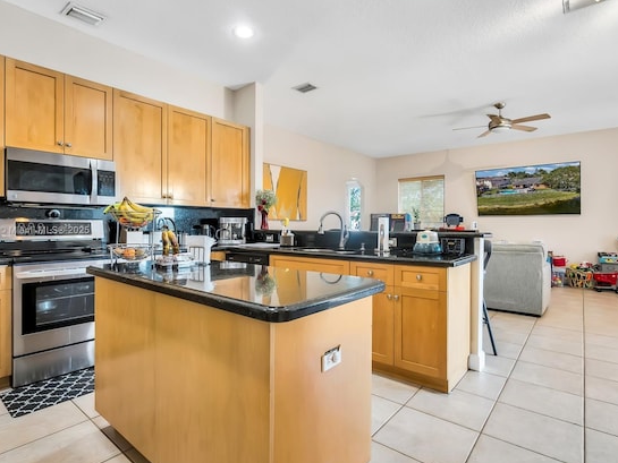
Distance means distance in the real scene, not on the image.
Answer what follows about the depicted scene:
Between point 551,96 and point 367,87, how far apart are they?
2501mm

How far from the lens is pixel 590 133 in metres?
6.29

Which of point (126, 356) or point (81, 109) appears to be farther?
point (81, 109)

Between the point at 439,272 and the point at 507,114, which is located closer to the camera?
the point at 439,272

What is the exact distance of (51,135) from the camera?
9.18ft

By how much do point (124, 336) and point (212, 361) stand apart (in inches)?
27.4

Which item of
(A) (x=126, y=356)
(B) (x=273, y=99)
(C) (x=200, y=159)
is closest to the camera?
(A) (x=126, y=356)

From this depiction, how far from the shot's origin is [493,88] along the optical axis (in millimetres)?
4399

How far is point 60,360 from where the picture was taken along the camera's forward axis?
2.60 m

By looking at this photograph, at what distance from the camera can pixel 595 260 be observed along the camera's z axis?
20.4 ft

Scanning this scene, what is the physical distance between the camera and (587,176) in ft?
20.7

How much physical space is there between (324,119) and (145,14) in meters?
3.22

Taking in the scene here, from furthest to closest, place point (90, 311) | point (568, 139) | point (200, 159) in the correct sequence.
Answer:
point (568, 139)
point (200, 159)
point (90, 311)

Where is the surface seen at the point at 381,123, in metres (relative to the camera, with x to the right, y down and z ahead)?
(1.24, -1.84, 5.96)

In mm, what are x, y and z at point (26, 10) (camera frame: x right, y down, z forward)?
(-2319, -1816, 2845)

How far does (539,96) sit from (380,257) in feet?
12.7

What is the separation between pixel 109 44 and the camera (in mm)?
3347

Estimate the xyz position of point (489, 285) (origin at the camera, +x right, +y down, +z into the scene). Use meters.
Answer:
(2.34, 0.71, 4.53)

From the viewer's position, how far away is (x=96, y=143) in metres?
3.06

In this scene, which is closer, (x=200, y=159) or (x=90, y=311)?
(x=90, y=311)

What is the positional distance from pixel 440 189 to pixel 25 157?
7409 mm

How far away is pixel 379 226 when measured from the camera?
3.11 metres

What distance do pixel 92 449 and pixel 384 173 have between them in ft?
26.3
